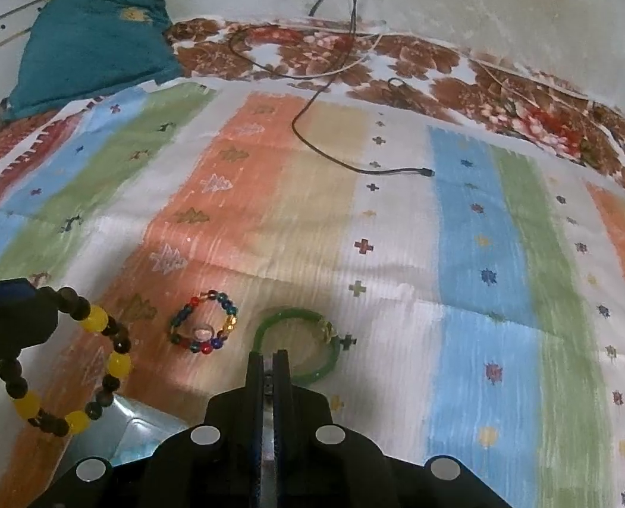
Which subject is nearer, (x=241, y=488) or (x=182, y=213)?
(x=241, y=488)

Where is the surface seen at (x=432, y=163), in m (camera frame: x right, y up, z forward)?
(0.177, 0.134, 0.508)

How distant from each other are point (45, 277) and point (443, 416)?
411 millimetres

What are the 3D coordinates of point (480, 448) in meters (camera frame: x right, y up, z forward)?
(0.141, -0.153, 0.244)

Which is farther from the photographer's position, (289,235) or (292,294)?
(289,235)

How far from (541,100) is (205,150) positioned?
0.760 meters

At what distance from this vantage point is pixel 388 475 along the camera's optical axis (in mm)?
63

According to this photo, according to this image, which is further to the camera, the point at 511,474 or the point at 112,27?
the point at 112,27

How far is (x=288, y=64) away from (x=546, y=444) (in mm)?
777

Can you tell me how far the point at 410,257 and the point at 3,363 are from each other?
1.169ft

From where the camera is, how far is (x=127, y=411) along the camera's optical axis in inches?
8.48

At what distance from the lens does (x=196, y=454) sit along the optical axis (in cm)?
6.6

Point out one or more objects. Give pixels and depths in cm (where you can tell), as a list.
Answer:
- multicoloured bracelet (204, 329)
- pillow (96, 49): 62.1 cm
- bedspread (477, 269): 37.1 cm
- bangle (304, 345)

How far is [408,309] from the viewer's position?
1.070 ft

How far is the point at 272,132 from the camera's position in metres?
0.522

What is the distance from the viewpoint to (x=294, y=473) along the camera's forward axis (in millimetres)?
69

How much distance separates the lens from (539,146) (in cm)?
61.9

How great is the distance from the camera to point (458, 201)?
17.79 inches
